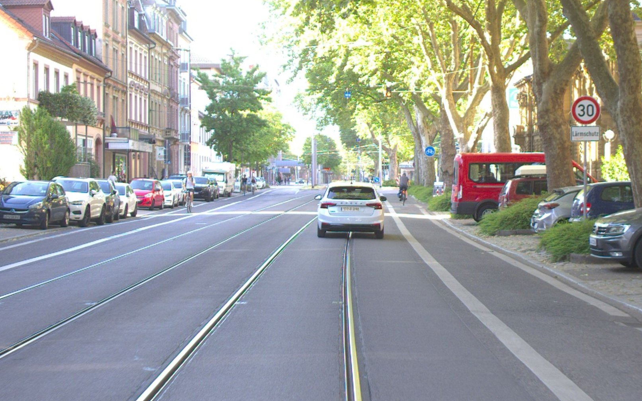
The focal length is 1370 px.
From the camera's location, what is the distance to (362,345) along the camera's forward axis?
12.7 meters

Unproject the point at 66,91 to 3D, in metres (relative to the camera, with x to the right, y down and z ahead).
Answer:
(-12.93, -5.53, 69.79)

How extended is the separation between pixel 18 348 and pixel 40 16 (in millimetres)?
61886

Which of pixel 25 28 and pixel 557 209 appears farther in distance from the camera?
pixel 25 28

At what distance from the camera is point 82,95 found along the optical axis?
229 feet

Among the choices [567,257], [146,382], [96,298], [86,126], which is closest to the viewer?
[146,382]

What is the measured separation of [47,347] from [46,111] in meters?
55.9

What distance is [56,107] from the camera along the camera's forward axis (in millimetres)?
67119

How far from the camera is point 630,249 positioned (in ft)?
77.0

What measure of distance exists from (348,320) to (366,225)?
1912 cm

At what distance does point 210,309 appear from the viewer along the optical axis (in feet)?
52.3

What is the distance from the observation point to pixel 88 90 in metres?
70.4

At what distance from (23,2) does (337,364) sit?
64.0 metres

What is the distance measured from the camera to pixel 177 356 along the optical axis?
39.2 feet

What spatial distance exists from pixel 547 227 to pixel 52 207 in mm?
15811

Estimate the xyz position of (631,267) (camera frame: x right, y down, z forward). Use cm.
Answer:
(568, 123, 2497)

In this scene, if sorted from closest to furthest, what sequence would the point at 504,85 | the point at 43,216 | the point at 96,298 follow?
the point at 96,298
the point at 43,216
the point at 504,85

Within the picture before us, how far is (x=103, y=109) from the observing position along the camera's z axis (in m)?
74.9

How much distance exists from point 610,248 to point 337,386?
14819mm

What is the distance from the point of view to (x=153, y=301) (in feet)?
55.8

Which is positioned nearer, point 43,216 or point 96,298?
point 96,298

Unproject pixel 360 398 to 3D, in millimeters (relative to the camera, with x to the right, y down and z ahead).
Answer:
(283, 1410, 9794)

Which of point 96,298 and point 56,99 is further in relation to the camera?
point 56,99
